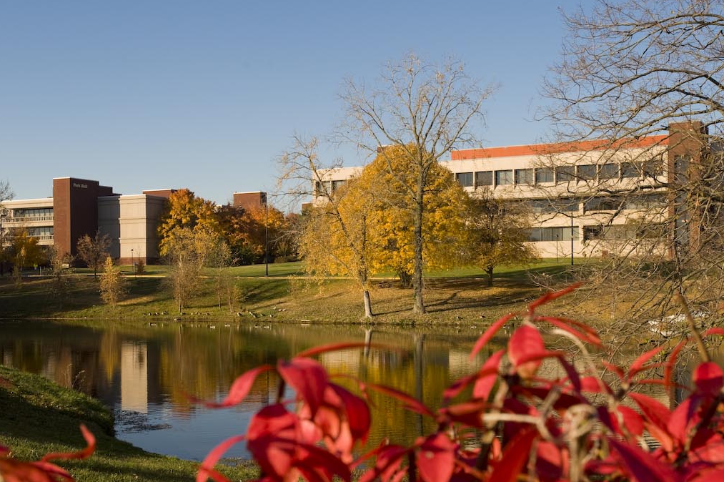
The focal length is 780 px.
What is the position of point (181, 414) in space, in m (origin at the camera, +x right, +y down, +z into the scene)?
(-3.75, 3.61, 15.76)

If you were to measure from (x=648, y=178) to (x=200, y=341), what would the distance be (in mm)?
21666

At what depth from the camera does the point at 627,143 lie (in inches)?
402

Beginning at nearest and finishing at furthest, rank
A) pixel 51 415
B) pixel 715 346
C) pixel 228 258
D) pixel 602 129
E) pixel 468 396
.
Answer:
pixel 715 346
pixel 602 129
pixel 51 415
pixel 468 396
pixel 228 258

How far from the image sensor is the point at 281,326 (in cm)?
3427

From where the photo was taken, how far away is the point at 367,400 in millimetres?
1000

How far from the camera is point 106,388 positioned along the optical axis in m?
18.6

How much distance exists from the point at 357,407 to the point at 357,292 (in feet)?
126

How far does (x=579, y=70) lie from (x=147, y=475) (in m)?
7.32

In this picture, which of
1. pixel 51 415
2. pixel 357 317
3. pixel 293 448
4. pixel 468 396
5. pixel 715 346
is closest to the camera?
pixel 293 448

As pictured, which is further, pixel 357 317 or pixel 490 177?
pixel 490 177

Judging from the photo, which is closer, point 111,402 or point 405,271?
point 111,402

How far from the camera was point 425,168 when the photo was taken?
35681 mm

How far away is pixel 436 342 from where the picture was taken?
1082 inches

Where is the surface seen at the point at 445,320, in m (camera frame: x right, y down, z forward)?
(3.45, 3.33, 32.57)

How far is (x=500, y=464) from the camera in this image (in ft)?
2.13

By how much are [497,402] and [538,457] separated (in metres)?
0.09

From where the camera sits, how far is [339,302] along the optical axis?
38.0 meters

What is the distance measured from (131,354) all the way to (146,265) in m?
43.5

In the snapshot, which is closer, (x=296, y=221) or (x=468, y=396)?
(x=468, y=396)

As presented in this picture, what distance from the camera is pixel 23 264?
58207mm

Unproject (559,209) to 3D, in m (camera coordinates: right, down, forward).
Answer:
(2.47, -0.39, 10.09)

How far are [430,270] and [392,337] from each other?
9267mm
